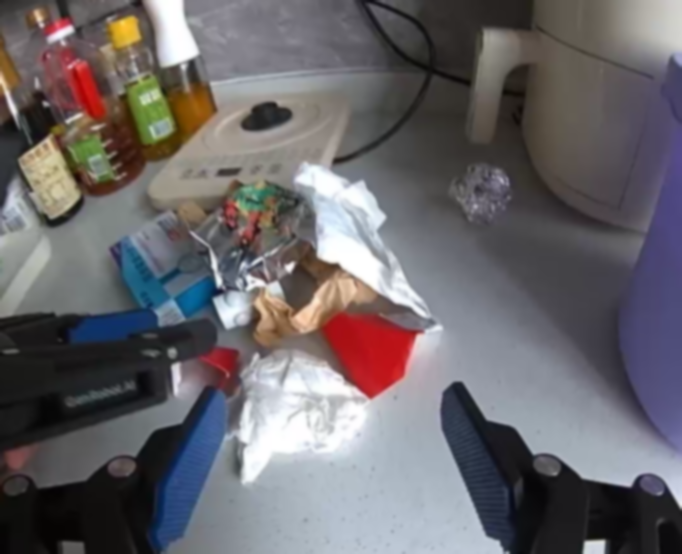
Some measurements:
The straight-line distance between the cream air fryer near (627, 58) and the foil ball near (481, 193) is 14.9 cm.
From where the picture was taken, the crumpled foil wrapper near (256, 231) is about 21.9 cm away.
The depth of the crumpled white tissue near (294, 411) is 18.3 cm.
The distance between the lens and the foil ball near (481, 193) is 26.3 cm.
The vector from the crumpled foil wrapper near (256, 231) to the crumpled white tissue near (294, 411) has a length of 10.1 cm.
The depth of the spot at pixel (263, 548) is 14.9 cm.
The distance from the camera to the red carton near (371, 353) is 19.5 cm.
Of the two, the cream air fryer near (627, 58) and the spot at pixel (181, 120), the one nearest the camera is the cream air fryer near (627, 58).
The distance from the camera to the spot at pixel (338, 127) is 37.2 cm.
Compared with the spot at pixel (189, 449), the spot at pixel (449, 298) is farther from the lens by 16.3 cm.
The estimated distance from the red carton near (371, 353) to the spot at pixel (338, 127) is 25.8 cm.
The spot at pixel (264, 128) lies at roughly 38.5 cm from the camera.
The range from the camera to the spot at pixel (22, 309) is 28.1 cm.
